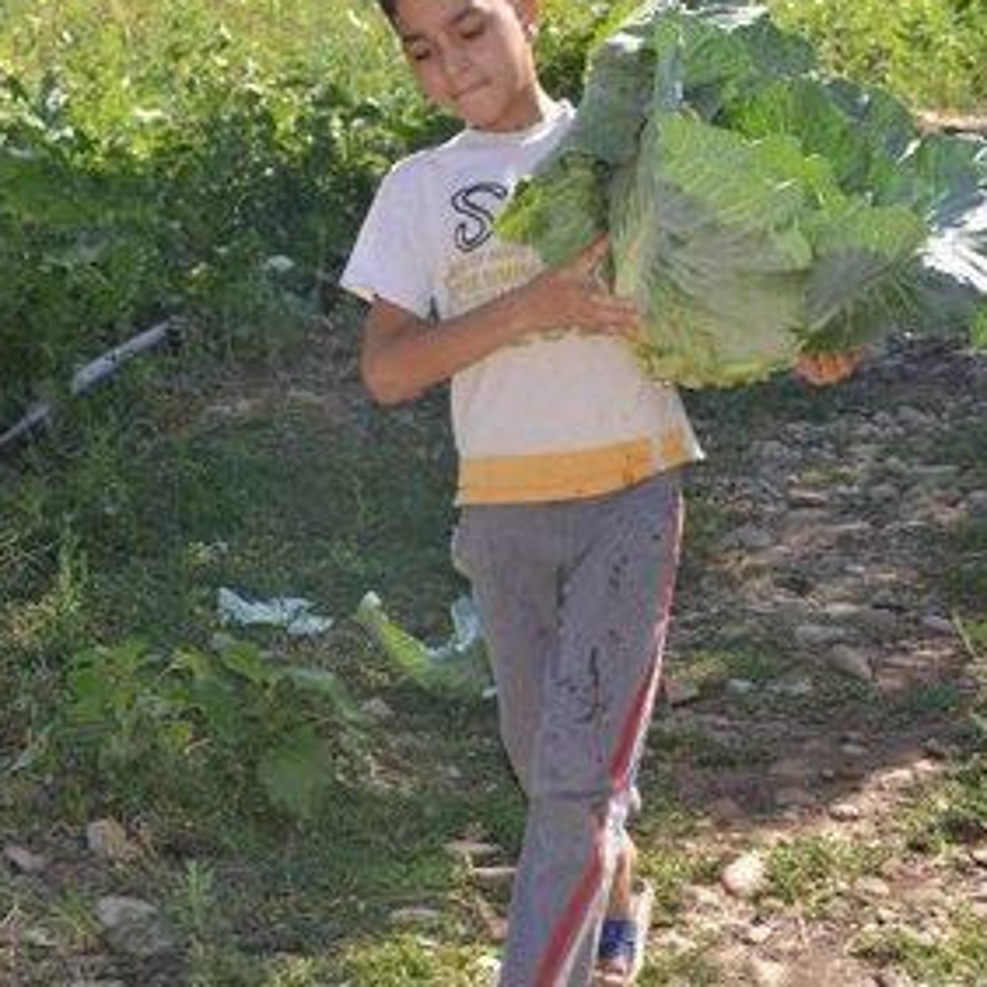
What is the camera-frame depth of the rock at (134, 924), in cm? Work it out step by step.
Edges: (98, 927), (168, 927)
True size across the view ~ 10.8 cm
Size in the image = 168 - 98 = 70 px
Focal length ~ 2610 px
Depth = focal length * true size / size in the image = 2610 * 10.8 / 70 = 402.7 cm
